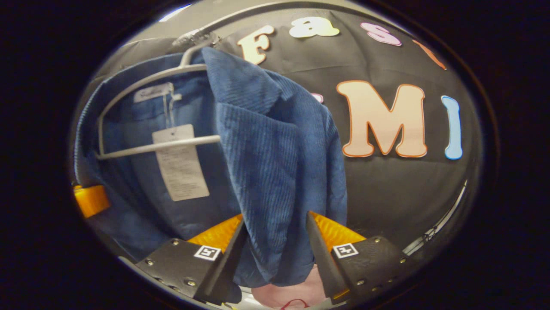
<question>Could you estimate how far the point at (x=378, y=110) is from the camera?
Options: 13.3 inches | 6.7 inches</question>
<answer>13.3 inches</answer>
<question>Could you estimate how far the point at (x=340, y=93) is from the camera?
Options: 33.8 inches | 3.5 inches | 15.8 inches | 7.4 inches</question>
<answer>15.8 inches</answer>
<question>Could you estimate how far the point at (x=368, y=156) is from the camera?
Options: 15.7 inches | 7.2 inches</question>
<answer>15.7 inches</answer>
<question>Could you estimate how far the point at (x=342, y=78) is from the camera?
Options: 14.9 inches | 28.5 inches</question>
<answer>14.9 inches</answer>
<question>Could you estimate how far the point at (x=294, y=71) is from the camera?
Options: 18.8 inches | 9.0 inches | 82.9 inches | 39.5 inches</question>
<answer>18.8 inches</answer>
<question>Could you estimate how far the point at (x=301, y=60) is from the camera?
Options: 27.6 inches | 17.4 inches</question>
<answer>17.4 inches</answer>
